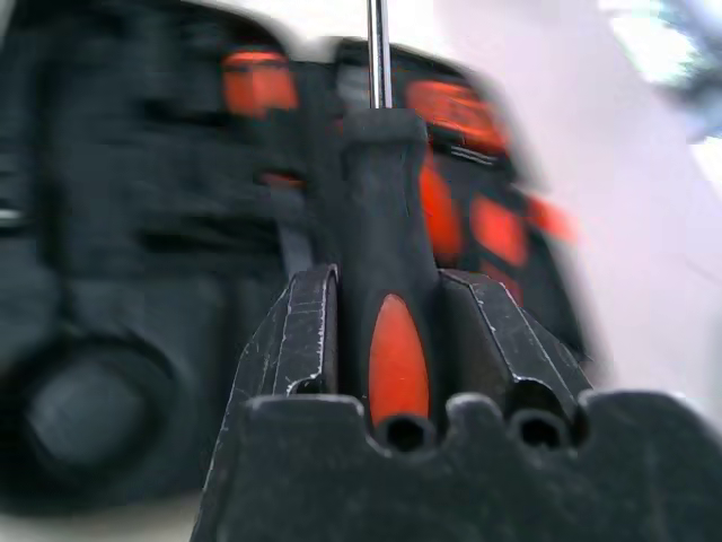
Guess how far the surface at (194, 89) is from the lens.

Roughly 23.5 centimeters

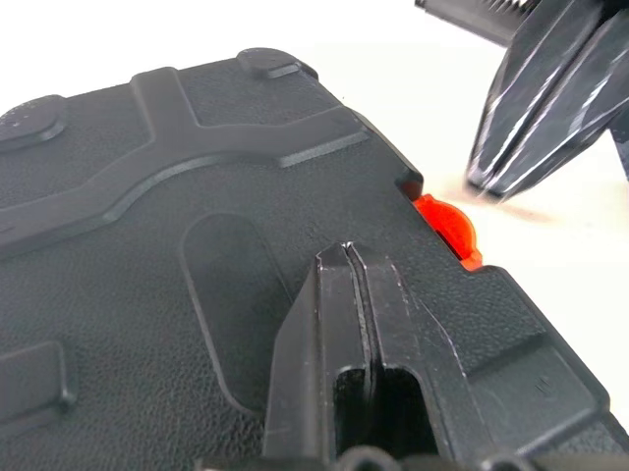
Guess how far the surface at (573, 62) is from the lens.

Roughly 8.6 centimeters

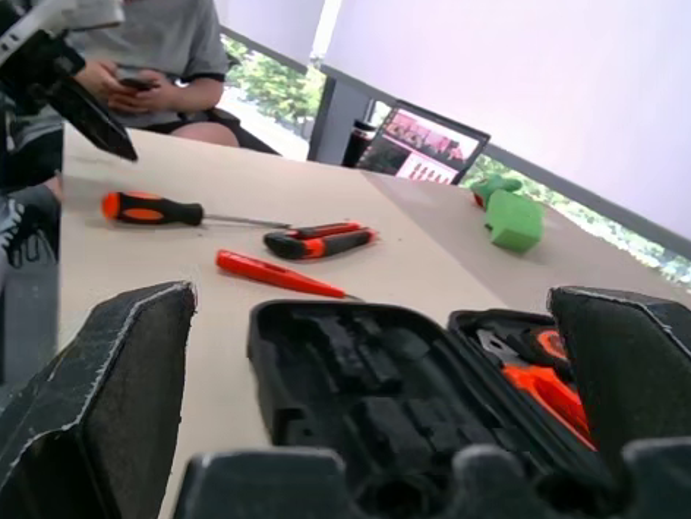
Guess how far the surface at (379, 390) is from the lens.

Roughly 34.0 centimeters

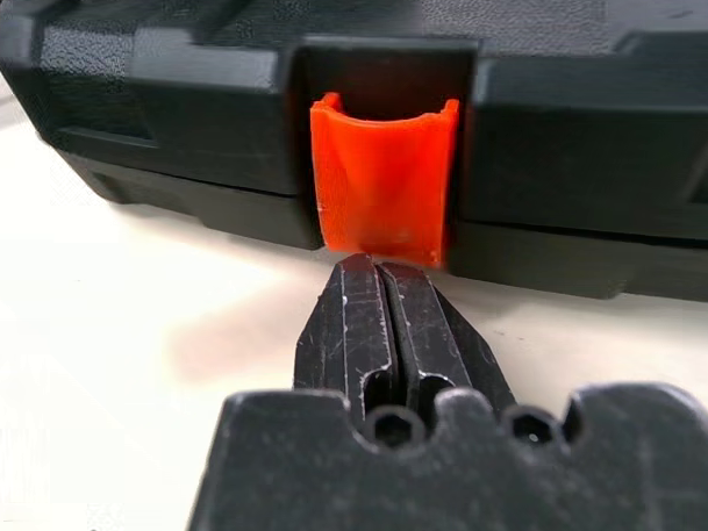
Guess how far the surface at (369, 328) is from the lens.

Roughly 7.0 centimeters

